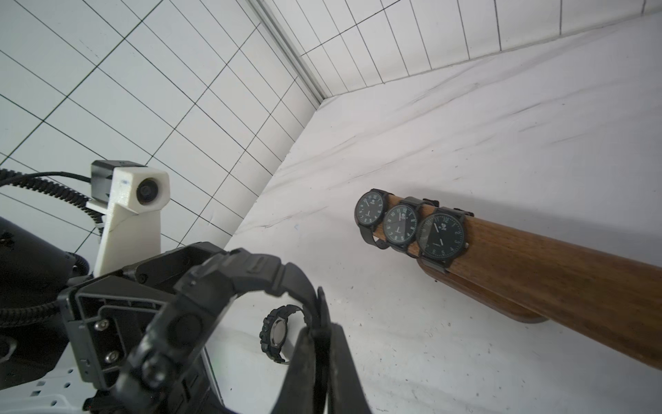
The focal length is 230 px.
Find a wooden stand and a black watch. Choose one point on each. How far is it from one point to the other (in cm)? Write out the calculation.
Wooden stand: at (594, 291), depth: about 14.2 cm
Black watch: at (442, 232), depth: about 21.1 cm
Difference across the image: about 6.3 cm
Depth difference = 21.1 - 14.2 = 6.9 cm
Straight-line distance = sqrt(difference across the image^2 + depth difference^2) = sqrt(6.3^2 + 6.9^2) = 9.3 cm
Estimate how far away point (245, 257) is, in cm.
9.8
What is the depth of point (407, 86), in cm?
52.4
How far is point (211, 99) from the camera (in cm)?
62.6
